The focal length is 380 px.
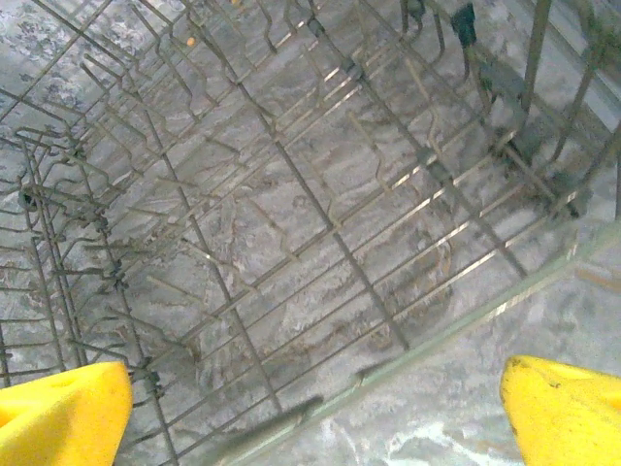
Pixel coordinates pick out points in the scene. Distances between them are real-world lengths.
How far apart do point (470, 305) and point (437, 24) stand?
9.62 inches

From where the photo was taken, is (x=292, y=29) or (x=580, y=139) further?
(x=292, y=29)

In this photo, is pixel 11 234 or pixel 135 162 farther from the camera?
pixel 11 234

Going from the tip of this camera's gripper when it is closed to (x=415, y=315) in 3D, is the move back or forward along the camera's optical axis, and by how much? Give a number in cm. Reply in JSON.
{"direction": "forward", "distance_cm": 19.6}

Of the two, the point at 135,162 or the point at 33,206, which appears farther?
the point at 33,206

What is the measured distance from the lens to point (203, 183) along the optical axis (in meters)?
0.412

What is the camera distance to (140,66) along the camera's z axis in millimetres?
511

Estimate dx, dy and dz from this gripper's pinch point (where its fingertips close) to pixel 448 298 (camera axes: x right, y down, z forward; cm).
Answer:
(10.1, 1.3, 18.8)

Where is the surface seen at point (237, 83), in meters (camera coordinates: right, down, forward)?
(-0.083, -0.166, 0.419)

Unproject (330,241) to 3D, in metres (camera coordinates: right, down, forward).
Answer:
(0.016, 0.007, 0.334)

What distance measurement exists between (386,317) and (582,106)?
212 millimetres

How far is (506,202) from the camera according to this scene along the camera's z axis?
280 millimetres

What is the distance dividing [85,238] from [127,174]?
0.098 m

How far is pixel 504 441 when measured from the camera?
248 millimetres

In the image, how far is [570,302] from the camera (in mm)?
250

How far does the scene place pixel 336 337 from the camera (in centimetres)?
31.2

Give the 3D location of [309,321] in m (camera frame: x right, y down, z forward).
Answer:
(-0.002, 0.076, 0.325)

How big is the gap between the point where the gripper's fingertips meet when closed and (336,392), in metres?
0.230

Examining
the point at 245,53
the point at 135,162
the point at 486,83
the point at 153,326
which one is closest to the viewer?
the point at 486,83

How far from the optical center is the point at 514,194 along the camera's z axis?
0.279 meters

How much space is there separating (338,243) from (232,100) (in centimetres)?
21.5

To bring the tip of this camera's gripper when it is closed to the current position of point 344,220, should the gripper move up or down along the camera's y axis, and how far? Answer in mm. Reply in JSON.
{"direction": "up", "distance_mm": 46}

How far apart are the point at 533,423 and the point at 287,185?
305mm

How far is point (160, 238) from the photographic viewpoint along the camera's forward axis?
1.377 feet

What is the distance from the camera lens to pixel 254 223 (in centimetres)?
37.2

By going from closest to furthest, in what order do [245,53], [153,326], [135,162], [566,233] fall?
[566,233] → [153,326] → [245,53] → [135,162]
